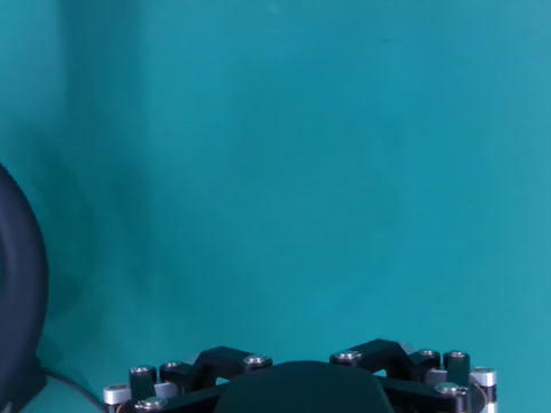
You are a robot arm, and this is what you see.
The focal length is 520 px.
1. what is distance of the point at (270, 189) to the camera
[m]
approximately 0.437 meters
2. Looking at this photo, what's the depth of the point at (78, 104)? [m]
approximately 0.439 meters
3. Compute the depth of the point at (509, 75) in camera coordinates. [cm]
approximately 42.7 centimeters
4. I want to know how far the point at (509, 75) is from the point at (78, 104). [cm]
approximately 35.8 centimeters
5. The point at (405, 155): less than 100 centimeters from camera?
yes
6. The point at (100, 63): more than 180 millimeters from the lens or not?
yes
